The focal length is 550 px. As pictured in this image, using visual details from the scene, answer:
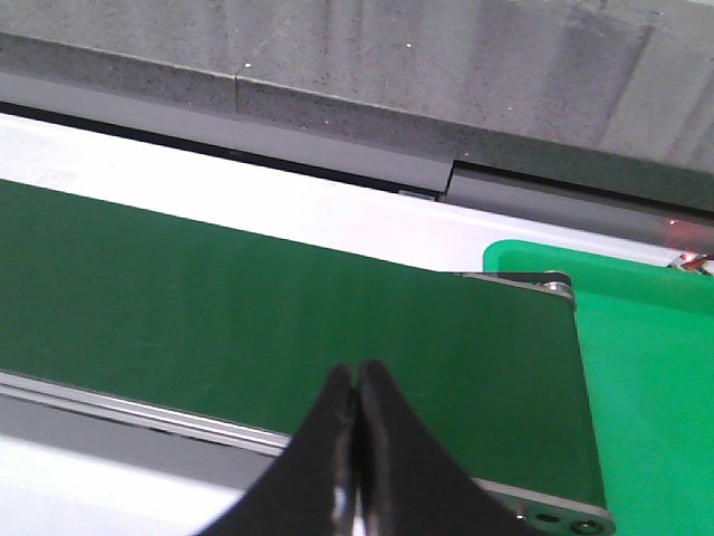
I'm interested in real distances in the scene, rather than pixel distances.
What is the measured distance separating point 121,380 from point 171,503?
7.9 centimetres

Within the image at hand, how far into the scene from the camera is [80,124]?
58.7cm

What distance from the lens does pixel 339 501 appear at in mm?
67

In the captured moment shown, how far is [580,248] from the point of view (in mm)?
542

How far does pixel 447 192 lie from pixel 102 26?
386 millimetres

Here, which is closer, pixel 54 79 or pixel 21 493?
pixel 21 493

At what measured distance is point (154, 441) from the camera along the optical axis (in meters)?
0.339

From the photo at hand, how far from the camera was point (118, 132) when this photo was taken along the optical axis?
1.925ft

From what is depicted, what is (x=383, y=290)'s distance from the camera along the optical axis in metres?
0.367

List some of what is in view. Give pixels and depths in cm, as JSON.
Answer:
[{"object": "bright green tray", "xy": [659, 370], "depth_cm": 43.2}]

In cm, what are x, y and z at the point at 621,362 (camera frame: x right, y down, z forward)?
(21.0, 8.4, 43.3)

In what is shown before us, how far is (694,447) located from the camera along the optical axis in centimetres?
38.2

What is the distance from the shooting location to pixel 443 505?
0.065m

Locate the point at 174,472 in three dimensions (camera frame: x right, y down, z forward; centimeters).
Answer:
(-10.5, 12.8, 32.6)

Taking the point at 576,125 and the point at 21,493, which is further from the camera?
the point at 576,125

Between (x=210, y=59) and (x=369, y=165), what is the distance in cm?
18.6

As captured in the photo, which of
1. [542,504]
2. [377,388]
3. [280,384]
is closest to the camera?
[377,388]

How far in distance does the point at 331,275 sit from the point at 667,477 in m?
0.257
